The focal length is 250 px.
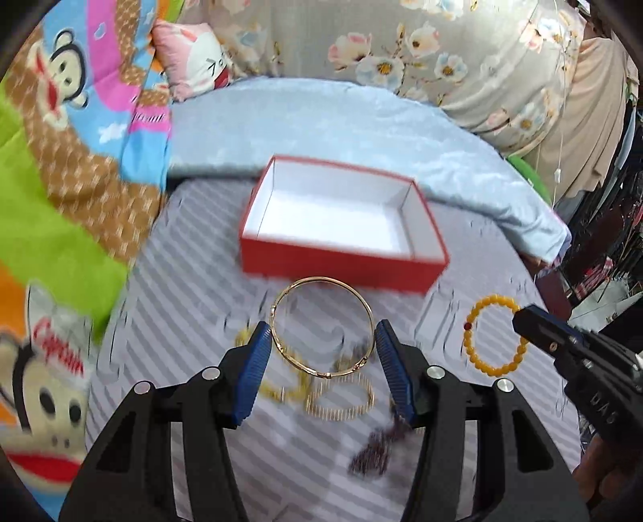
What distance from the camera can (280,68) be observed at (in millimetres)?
835

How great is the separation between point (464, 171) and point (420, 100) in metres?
0.70

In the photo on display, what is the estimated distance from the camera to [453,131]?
86.4 cm

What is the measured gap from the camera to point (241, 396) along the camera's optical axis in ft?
0.22

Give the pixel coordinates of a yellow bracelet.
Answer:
(277, 391)

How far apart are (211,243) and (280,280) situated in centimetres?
10.5

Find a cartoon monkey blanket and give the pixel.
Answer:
[52, 200]

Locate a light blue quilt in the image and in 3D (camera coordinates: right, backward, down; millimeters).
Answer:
(322, 124), at (1, -546, -337)

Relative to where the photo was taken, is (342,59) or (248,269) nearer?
(248,269)

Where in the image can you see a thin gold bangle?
(322, 297)

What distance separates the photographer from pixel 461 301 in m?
0.30

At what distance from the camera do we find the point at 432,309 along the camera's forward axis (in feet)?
0.93

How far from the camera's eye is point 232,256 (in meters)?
0.29

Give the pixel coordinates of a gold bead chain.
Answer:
(342, 405)

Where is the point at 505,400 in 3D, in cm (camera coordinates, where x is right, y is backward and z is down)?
(5.8, -5.2, 4.4)

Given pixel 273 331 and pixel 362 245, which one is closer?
pixel 273 331

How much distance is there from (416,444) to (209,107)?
841 mm

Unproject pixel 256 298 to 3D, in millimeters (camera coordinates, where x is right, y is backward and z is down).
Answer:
(-70, -258, 41)

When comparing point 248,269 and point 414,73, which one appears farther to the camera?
point 414,73

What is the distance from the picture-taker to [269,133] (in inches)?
18.17

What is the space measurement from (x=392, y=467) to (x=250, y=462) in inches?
5.00

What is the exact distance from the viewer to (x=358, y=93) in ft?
2.83

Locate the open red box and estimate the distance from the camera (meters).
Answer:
(342,233), 0.347 meters
